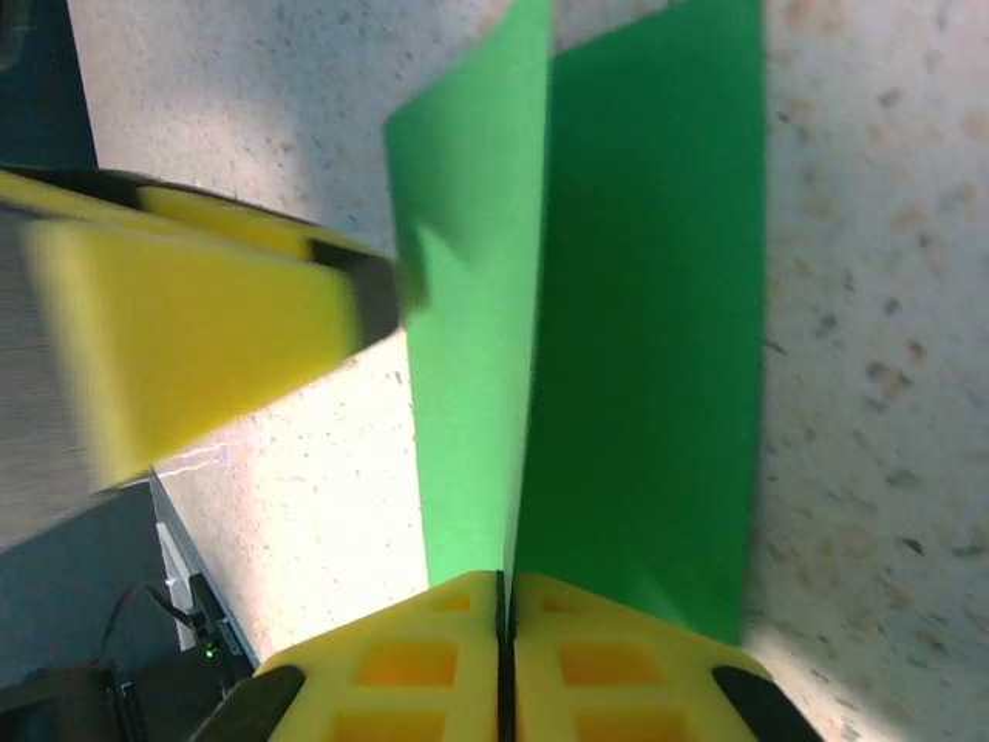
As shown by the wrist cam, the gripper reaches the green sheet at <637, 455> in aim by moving up.
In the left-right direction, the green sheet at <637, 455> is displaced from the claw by 2.2 cm right.
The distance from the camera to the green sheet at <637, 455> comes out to 10.1 cm.
